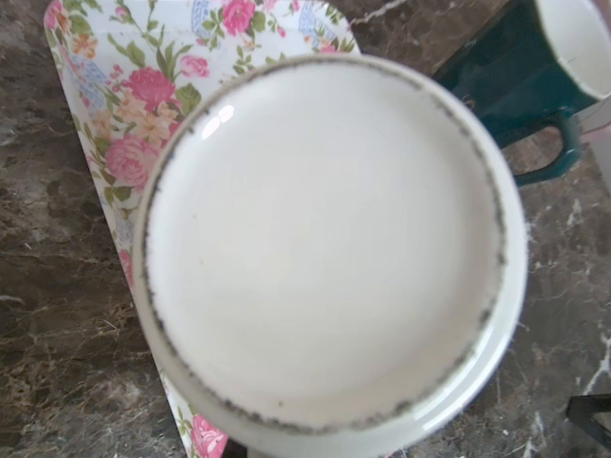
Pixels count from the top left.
In a coordinate system for this image where y increases upward, would the handle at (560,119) get a lower y value than the white mug at (329,245)?
no
Putting the handle into the spot the white mug at (329,245) currently occupies means moving it which way in the image, right or left?
left
If an editor dragged the two together until they overlapped, respecting occlusion by depth, which of the white mug at (329,245) or the dark green mug at (533,68) would stay fully visible?
the white mug
If the dark green mug at (533,68) were slid straight toward the white mug at (329,245), would it move left or right across the image?
left
Moving your eyes downward from the top of the picture, which do you hit first: the handle or the white mug at (329,245)?
the handle
